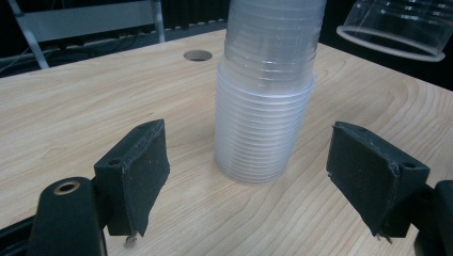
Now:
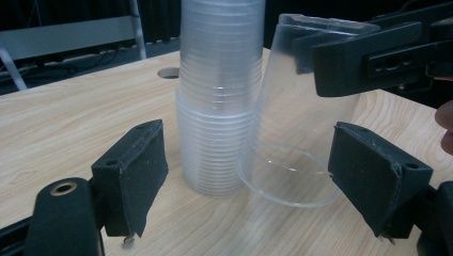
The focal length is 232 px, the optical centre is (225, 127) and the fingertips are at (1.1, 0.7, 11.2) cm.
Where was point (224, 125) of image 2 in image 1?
[270, 105]
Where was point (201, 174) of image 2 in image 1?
[236, 159]
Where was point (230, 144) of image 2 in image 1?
[273, 127]
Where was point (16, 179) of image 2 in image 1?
[47, 155]
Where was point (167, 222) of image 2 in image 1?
[200, 208]
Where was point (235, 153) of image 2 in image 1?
[278, 137]
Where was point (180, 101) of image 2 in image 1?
[221, 76]
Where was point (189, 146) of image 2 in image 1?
[226, 127]
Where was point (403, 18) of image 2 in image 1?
out of view
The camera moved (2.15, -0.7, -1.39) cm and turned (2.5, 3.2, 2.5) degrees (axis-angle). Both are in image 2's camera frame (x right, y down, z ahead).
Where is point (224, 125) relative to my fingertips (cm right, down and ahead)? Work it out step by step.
Match in image 1: (270, 105)
Lens distortion: small
Without the rotation = (270, 105) rotated by (-2.5, -3.2, -2.5) degrees = (256, 114)
Disparity in x = 256 - 224 = 32 px
Pixels from centre = 256 - 225 = 31 px
Depth = (focal length * move right - pixels from centre * move ahead) / disparity = (232 * 2.15 - 31 * (-1.39)) / 32 = (498.8 - (-43.09)) / 32 = 541.89 / 32 = 16.9 cm
Right of the camera = (x - centre x) * depth / focal length = (224 - 225) * 16.9 / 232 = -0.1 cm
Down from the camera = (y - centre y) * depth / focal length = (125 - 127) * 16.9 / 232 = -0.1 cm
Offset = (right, down, depth) - fingertips = (-0.1, -0.1, 16.9) - (1.1, 0.7, 11.2) = (-1.2, -0.8, 5.7) cm
Between the fingers? no
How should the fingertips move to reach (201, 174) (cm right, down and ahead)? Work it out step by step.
Match in image 1: (236, 159)
Lens distortion: small
Without the rotation = (236, 159) rotated by (-2.5, -3.2, -2.5) degrees = (225, 169)
Disparity in x = 225 - 201 = 24 px
Pixels from centre = 225 - 225 = 0 px
Depth = (focal length * move right - pixels from centre * move ahead) / disparity = (232 * 2.15 - 0 * (-1.39)) / 24 = (498.8 - 0) / 24 = 498.8 / 24 = 20.8 cm
Right of the camera = (x - centre x) * depth / focal length = (201 - 225) * 20.8 / 232 = -2.2 cm
Down from the camera = (y - centre y) * depth / focal length = (174 - 127) * 20.8 / 232 = 4.2 cm
Offset = (right, down, depth) - fingertips = (-2.2, 4.2, 20.8) - (1.1, 0.7, 11.2) = (-3.3, 3.5, 9.6) cm
Between the fingers? no
